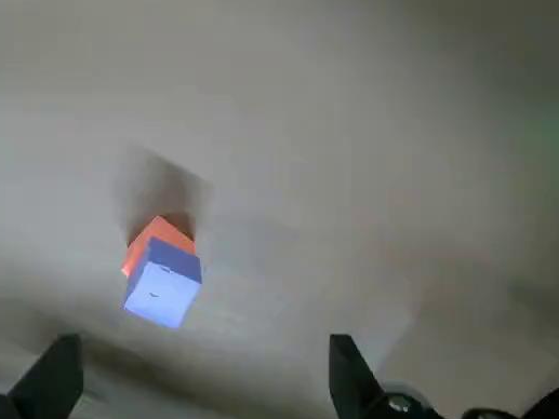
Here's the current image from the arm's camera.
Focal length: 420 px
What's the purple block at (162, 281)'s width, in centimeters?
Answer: 6.6 cm
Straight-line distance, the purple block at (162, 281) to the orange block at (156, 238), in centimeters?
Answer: 6.3 cm
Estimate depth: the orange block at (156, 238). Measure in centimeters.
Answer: 45.8 cm
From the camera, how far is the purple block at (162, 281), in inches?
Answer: 16.1 in
